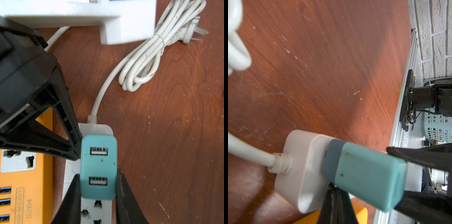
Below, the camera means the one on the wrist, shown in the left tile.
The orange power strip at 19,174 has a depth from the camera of 114 mm.
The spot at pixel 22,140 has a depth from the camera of 85 mm.
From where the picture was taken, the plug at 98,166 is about 82 mm away.
